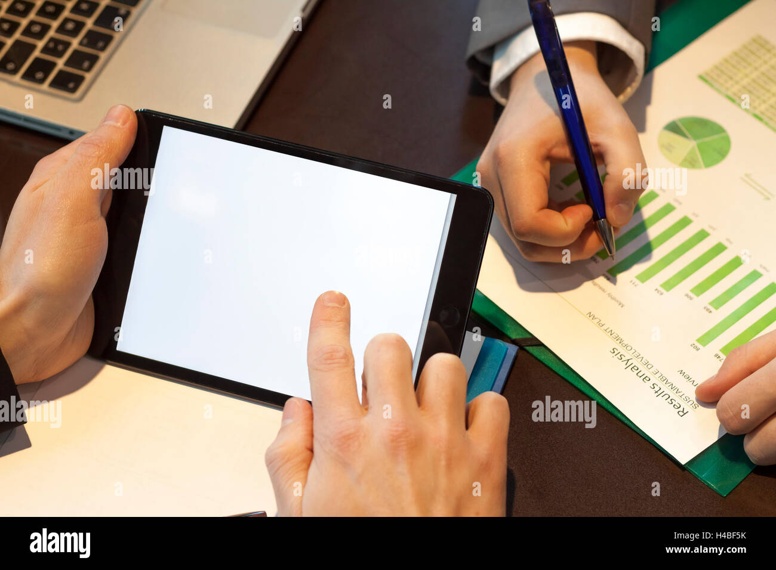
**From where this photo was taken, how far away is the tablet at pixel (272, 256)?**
17.7 in

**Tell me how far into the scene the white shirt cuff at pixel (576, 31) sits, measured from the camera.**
20.0 in

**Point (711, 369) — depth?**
18.1 in

